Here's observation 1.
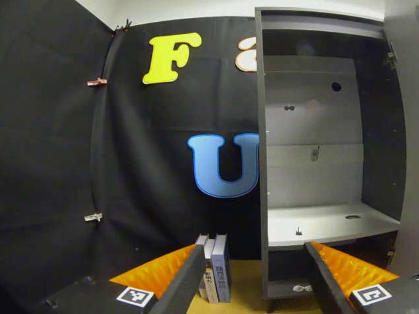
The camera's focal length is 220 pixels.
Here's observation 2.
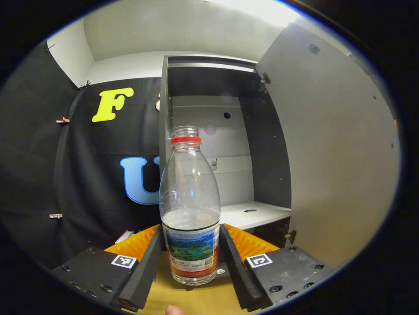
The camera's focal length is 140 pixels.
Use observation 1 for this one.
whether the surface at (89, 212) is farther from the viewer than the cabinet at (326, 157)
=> yes
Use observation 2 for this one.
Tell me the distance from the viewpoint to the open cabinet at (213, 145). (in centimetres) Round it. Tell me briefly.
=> Maybe 63 centimeters.
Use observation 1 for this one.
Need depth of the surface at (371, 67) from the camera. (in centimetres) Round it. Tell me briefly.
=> About 46 centimeters from the camera.
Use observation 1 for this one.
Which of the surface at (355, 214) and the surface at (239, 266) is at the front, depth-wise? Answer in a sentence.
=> The surface at (355, 214) sits closer.
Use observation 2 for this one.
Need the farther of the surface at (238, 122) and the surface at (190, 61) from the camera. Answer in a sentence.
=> The surface at (238, 122) is further away.
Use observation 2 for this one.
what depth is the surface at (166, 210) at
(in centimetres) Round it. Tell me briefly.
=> Depth: 11 centimeters.
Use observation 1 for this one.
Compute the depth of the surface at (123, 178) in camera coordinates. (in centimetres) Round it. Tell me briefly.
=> Somewhere near 95 centimeters.
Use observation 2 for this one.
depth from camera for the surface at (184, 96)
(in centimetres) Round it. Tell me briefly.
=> About 66 centimeters.
